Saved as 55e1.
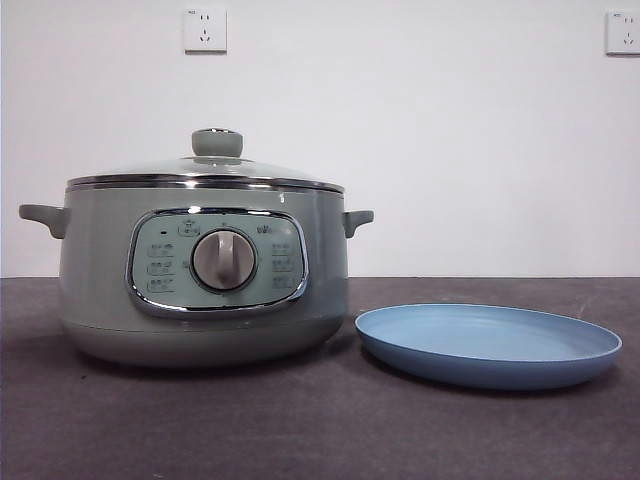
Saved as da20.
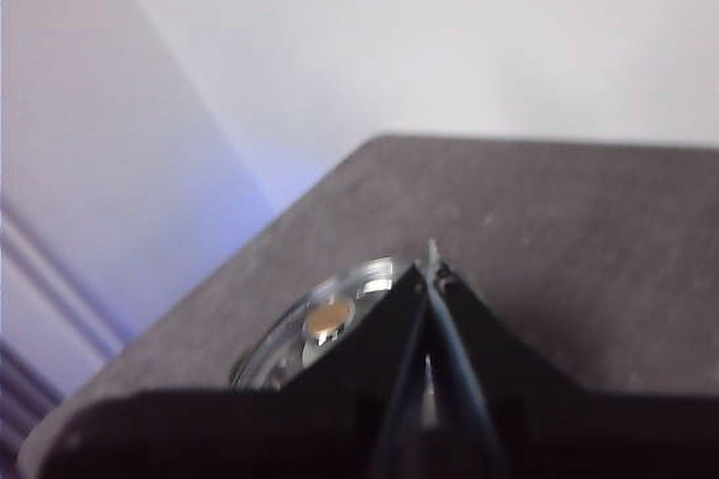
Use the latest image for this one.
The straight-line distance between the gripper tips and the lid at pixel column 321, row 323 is 14.8in.
